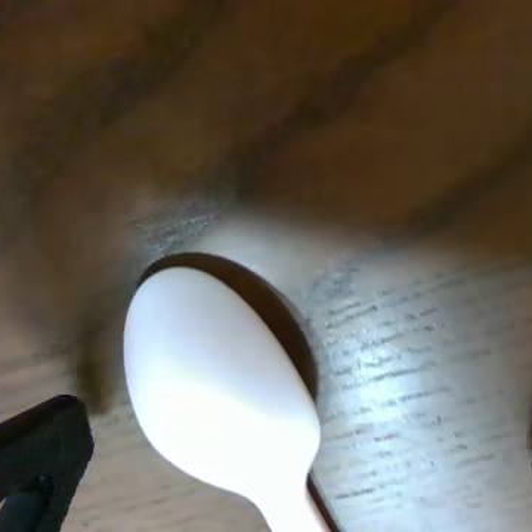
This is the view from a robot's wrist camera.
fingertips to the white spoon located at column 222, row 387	2.2 cm.
